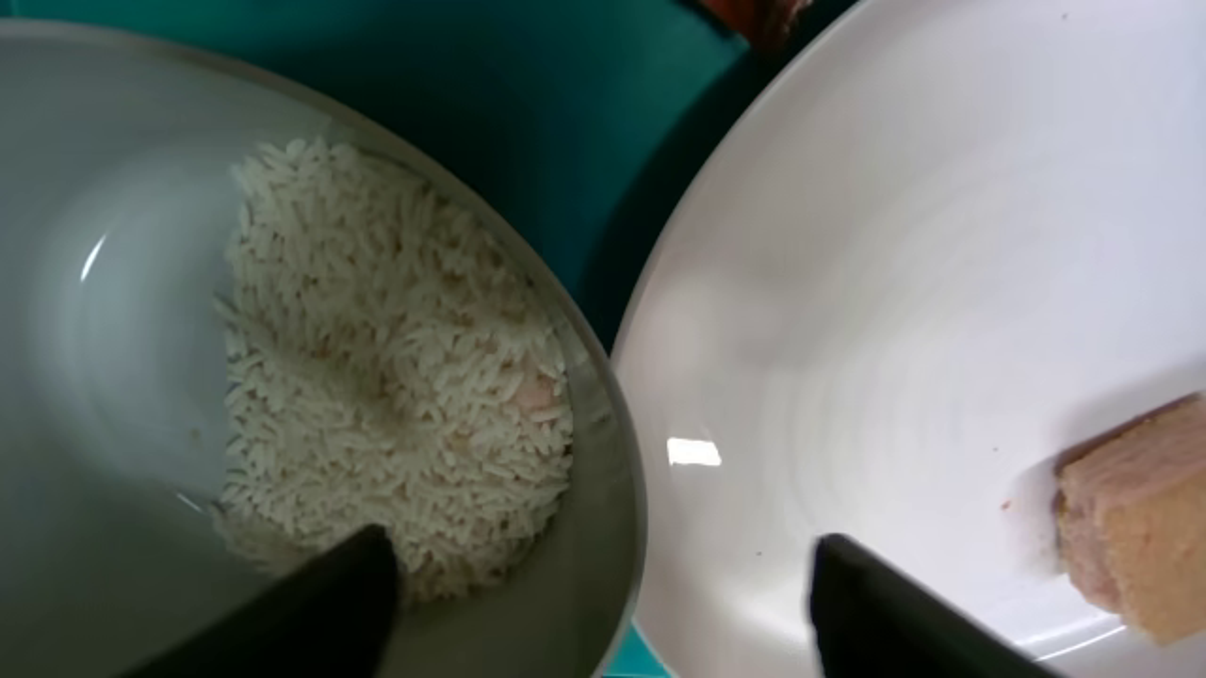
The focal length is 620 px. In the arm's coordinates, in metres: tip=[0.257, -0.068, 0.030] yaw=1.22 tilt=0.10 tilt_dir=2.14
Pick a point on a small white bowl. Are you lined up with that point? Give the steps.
Small white bowl: at (114, 377)
Spot straight below the gripper: (598, 557)
Gap right in the image ≈ -0.090 m
Gap up in the image ≈ 0.017 m
Image right, in the arm's axes = (cos(yaw), sin(yaw)) = (cos(1.22), sin(1.22)) = (0.344, 0.939)
Image up, in the arm's axes = (-sin(yaw), cos(yaw)) = (-0.939, 0.344)
Move = gap right × image right + gap up × image up = -0.090 × (0.344, 0.939) + 0.017 × (-0.939, 0.344) = (-0.047, -0.079) m
Goal = tip + move = (0.257, -0.068) + (-0.047, -0.079) = (0.210, -0.147) m
Distance to move = √((-0.047)² + (-0.079)²) = 0.092 m
Lined up (within 0.02 m)? 0.092 ≥ 0.02, so no
